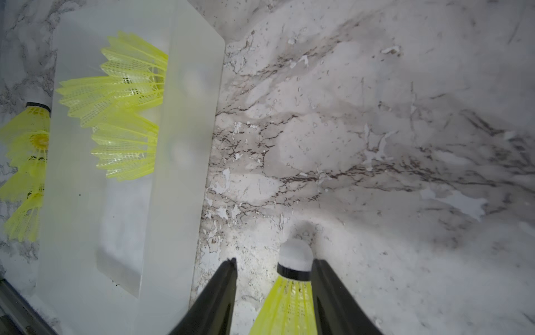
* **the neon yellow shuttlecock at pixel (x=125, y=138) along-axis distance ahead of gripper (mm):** 91
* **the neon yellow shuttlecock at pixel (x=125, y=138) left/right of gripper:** left
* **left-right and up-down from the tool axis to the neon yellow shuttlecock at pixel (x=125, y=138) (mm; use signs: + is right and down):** (-125, -36)
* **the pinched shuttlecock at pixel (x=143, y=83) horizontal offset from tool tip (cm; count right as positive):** -11.0
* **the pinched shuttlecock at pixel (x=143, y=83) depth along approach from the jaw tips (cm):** 11.2
